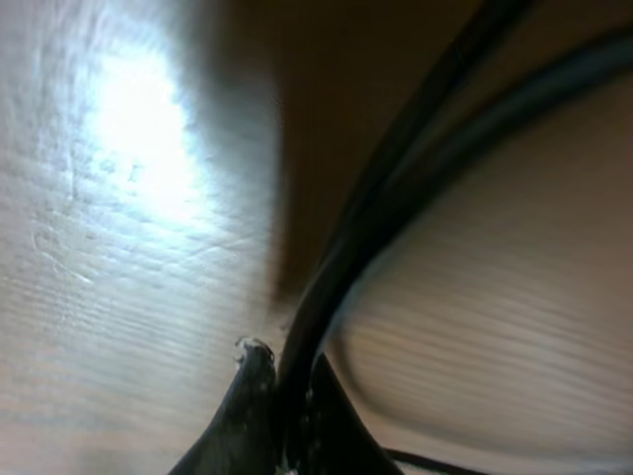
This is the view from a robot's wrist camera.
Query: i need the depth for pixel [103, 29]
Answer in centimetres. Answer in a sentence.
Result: Along the camera's viewing axis, pixel [103, 29] is 6.3 centimetres out.
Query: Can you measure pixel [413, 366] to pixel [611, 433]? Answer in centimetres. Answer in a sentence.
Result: As the crow flies, pixel [413, 366] to pixel [611, 433] is 9.3 centimetres.
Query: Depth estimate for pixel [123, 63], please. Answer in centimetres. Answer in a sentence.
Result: The depth of pixel [123, 63] is 6.7 centimetres.
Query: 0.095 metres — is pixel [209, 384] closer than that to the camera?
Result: nope
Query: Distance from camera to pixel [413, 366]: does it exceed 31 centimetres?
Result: nope
